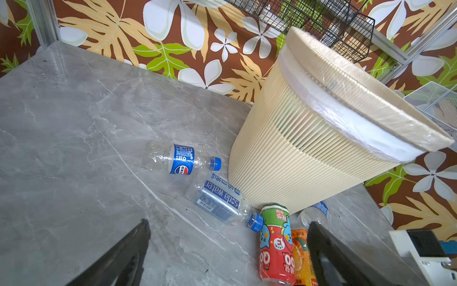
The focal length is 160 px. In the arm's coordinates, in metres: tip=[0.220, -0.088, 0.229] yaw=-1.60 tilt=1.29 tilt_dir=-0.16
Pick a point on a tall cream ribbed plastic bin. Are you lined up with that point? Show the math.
Tall cream ribbed plastic bin: pixel (330, 129)
Going straight down, the gripper lands at: (163, 285)
Gap right in the picture ≈ 0.133 m
Gap up in the picture ≈ 0.121 m
Picture right, in the arm's axes = (cos(yaw), sin(yaw)) = (cos(-1.60), sin(-1.60)) = (-0.029, -1.000)
Picture up, in the arm's axes = (-sin(yaw), cos(yaw)) = (1.000, -0.029)
Move = gap right × picture right + gap up × picture up = 0.133 × (-0.029, -1.000) + 0.121 × (1.000, -0.029) = (0.117, -0.137) m
Goal = tip + move = (0.220, -0.088) + (0.117, -0.137) = (0.337, -0.225) m
Distance to move = √(0.117² + (-0.137)²) = 0.180 m
Lined up (within 0.02 m)? 0.180 ≥ 0.02, so no
